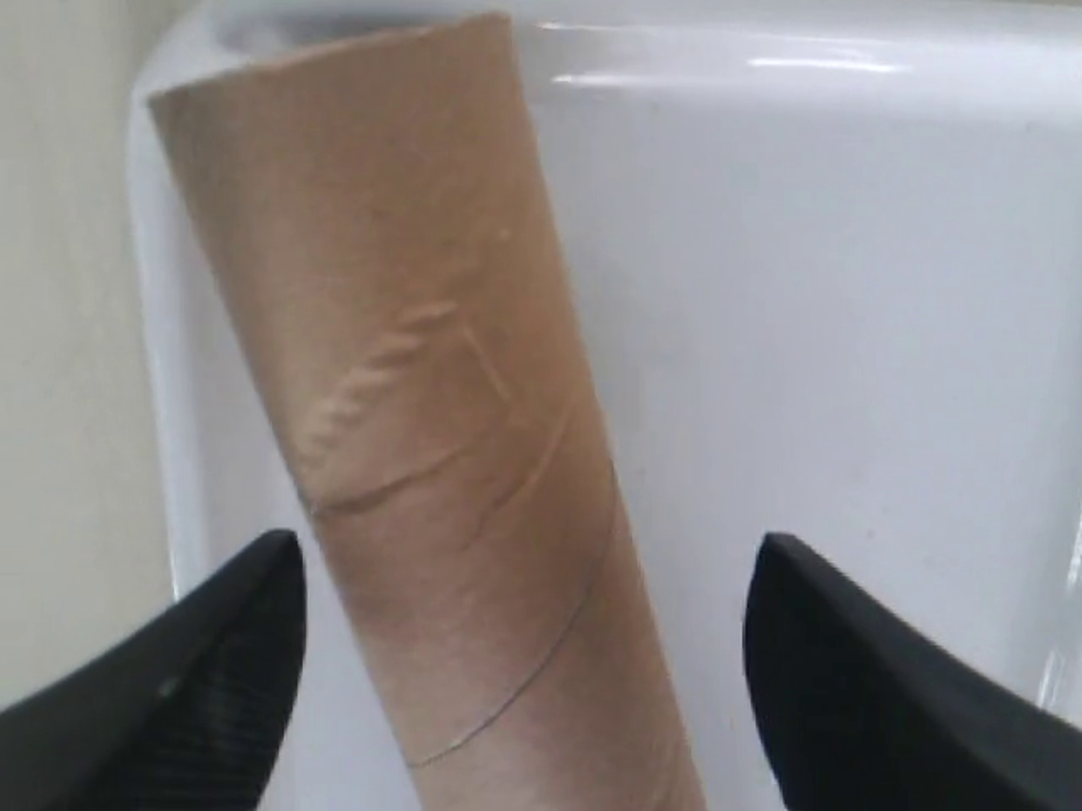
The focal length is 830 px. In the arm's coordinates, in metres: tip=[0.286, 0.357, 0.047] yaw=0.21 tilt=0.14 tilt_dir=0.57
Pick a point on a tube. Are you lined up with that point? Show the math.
Tube: pixel (440, 423)
Spot straight below the gripper: (498, 453)
Gap right in the picture ≈ -0.013 m
Gap up in the picture ≈ 0.026 m
Picture right, in the arm's axes = (cos(yaw), sin(yaw)) = (cos(0.21), sin(0.21)) = (0.978, 0.208)
Picture up, in the arm's axes = (-sin(yaw), cos(yaw)) = (-0.208, 0.978)
Move = gap right × picture right + gap up × picture up = -0.013 × (0.978, 0.208) + 0.026 × (-0.208, 0.978) = (-0.018, 0.023) m
Target = tip + move = (0.286, 0.357) + (-0.018, 0.023) = (0.268, 0.380) m
Length of the move = √((-0.018)² + 0.023²) = 0.029 m
Lined up (within 0.02 m)? 0.029 ≥ 0.02, so no
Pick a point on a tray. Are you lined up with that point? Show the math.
Tray: pixel (830, 338)
Spot straight below the gripper: (498, 453)
Gap right in the picture ≈ 0.068 m
Gap up in the picture ≈ 0.022 m
Picture right, in the arm's axes = (cos(yaw), sin(yaw)) = (cos(0.21), sin(0.21)) = (0.978, 0.208)
Picture up, in the arm's axes = (-sin(yaw), cos(yaw)) = (-0.208, 0.978)
Move = gap right × picture right + gap up × picture up = 0.068 × (0.978, 0.208) + 0.022 × (-0.208, 0.978) = (0.062, 0.036) m
Target = tip + move = (0.286, 0.357) + (0.062, 0.036) = (0.348, 0.393) m
Length of the move = √(0.062² + 0.036²) = 0.072 m
Lined up (within 0.02 m)? 0.072 ≥ 0.02, so no
